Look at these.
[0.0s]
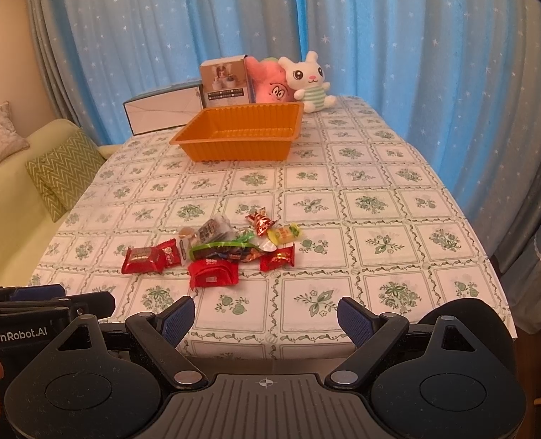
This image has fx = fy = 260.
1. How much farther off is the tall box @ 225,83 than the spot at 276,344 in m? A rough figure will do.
About 0.45 m further away.
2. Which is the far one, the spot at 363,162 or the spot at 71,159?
It's the spot at 71,159.
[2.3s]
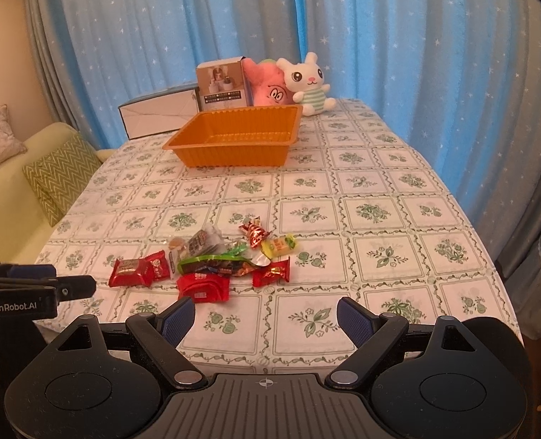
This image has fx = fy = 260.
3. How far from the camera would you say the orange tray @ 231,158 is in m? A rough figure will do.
It's roughly 0.51 m from the lens.
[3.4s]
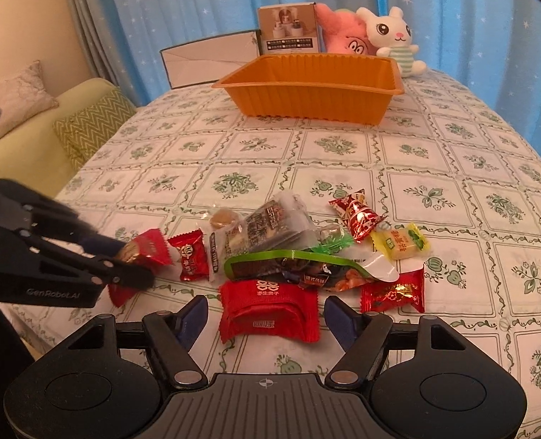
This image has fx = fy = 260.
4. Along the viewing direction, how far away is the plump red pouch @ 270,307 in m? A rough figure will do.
About 0.15 m.
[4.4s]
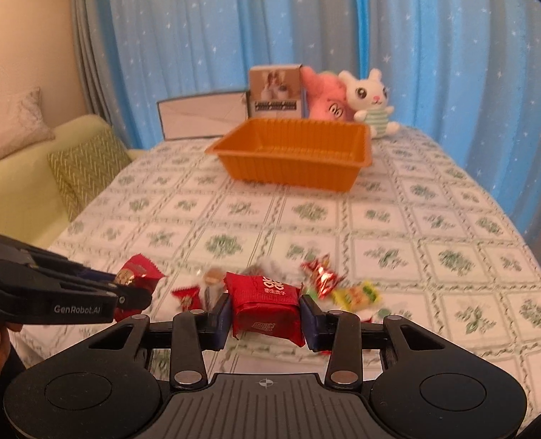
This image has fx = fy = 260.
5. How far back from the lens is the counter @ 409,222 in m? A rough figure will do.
Approximately 0.35 m.
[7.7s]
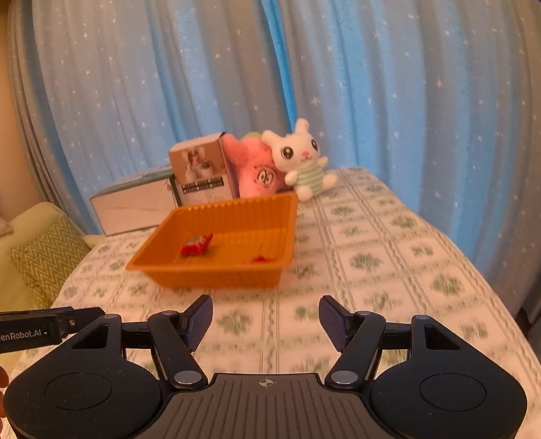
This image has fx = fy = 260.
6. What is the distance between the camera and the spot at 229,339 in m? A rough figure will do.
The spot at 229,339 sits about 0.31 m away.
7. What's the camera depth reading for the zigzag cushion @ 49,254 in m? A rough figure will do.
0.95 m from the camera.
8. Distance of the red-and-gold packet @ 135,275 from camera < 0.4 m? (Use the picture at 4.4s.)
Yes
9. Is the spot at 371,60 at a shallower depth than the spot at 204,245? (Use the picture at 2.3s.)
No
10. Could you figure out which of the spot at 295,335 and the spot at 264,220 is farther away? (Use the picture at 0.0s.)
The spot at 264,220 is further.
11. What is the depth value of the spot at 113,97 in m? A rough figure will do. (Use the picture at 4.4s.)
1.23 m or so.
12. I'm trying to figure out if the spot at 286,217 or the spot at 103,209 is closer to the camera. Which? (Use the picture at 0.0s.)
The spot at 286,217 is in front.
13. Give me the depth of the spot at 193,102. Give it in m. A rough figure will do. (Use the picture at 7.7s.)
It's 0.85 m away.
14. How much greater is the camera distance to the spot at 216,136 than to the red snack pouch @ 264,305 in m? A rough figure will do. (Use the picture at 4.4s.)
Looks like 0.59 m.
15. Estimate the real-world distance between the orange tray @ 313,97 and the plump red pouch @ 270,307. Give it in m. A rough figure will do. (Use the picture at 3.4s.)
I'd say 0.29 m.
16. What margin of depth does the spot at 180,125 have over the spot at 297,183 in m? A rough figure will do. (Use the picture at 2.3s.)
Just about 0.29 m.
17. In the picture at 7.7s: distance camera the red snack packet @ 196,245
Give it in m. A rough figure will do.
It's 0.48 m away.
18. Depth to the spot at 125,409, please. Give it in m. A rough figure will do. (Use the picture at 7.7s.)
Somewhere near 0.04 m.
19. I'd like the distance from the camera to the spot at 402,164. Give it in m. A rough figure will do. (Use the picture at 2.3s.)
0.49 m.
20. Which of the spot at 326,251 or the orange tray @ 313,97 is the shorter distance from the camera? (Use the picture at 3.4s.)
That would be the spot at 326,251.
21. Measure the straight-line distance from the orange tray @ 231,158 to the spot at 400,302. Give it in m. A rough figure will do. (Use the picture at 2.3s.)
Roughly 0.40 m in a straight line.
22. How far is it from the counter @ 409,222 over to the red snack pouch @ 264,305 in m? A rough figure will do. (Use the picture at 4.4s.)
It comes to 0.31 m.
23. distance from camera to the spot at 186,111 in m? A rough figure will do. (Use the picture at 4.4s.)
The depth is 0.68 m.
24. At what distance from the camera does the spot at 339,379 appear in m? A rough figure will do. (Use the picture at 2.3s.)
That's 0.05 m.
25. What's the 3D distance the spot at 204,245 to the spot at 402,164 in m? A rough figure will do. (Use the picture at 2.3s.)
I'd say 0.42 m.
